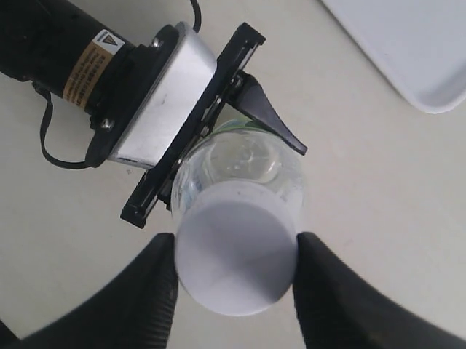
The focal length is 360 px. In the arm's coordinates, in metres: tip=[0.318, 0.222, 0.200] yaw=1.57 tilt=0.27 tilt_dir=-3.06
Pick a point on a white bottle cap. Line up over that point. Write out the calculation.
White bottle cap: at (237, 251)
Where the gripper would land: (236, 260)
Offset right in the image: about 0.000 m
Offset up in the image: about 0.009 m
Image right, in the arm's axes = (cos(yaw), sin(yaw)) = (cos(1.57), sin(1.57)) = (0.001, 1.000)
Image up, in the arm's axes = (-sin(yaw), cos(yaw)) = (-1.000, 0.001)
Move = offset right * image right + offset up * image up = 0.000 * (0.001, 1.000) + 0.009 * (-1.000, 0.001) = (-0.009, 0.000) m
Goal = tip + move = (0.318, 0.222) + (-0.009, 0.000) = (0.309, 0.222) m
Length of the move = sqrt((-0.009)^2 + 0.000^2) = 0.009 m
Lined up already (within 0.02 m)? 0.009 < 0.02, so yes
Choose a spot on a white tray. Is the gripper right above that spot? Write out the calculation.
White tray: at (413, 39)
Where the gripper would land: (236, 260)
Offset right in the image: about 0.168 m
Offset up in the image: about 0.133 m
Image right, in the arm's axes = (cos(yaw), sin(yaw)) = (cos(1.57), sin(1.57)) = (0.001, 1.000)
Image up, in the arm's axes = (-sin(yaw), cos(yaw)) = (-1.000, 0.001)
Move = offset right * image right + offset up * image up = 0.168 * (0.001, 1.000) + 0.133 * (-1.000, 0.001) = (-0.133, 0.168) m
Goal = tip + move = (0.318, 0.222) + (-0.133, 0.168) = (0.185, 0.390) m
Length of the move = sqrt((-0.133)^2 + 0.168^2) = 0.214 m
Lined up (within 0.02 m)? 0.214 >= 0.02, so no
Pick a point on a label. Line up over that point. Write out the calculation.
Label: at (97, 54)
Where the gripper would land: (236, 260)
Offset right in the image: about -0.090 m
Offset up in the image: about 0.089 m
Image right, in the arm's axes = (cos(yaw), sin(yaw)) = (cos(1.57), sin(1.57)) = (0.001, 1.000)
Image up, in the arm's axes = (-sin(yaw), cos(yaw)) = (-1.000, 0.001)
Move = offset right * image right + offset up * image up = -0.090 * (0.001, 1.000) + 0.089 * (-1.000, 0.001) = (-0.089, -0.090) m
Goal = tip + move = (0.318, 0.222) + (-0.089, -0.090) = (0.229, 0.132) m
Length of the move = sqrt((-0.089)^2 + (-0.090)^2) = 0.127 m
Lined up already (within 0.02 m)? 0.127 >= 0.02, so no
